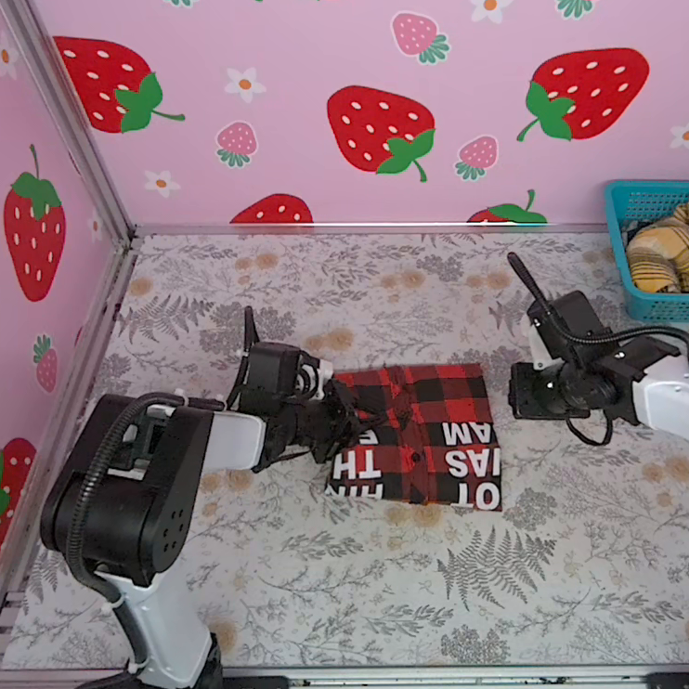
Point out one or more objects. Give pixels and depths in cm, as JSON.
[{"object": "teal plastic basket", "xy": [686, 246], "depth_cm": 106.1}]
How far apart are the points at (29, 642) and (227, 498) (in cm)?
27.2
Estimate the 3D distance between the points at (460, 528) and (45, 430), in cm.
64.0
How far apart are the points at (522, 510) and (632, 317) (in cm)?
38.1
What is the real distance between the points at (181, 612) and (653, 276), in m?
0.772
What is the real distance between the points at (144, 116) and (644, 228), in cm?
82.6
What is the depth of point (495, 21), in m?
0.978
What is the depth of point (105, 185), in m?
1.164
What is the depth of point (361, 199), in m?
1.224
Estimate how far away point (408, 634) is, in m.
0.808
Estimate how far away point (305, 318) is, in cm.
110.9
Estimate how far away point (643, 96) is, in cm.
106.8
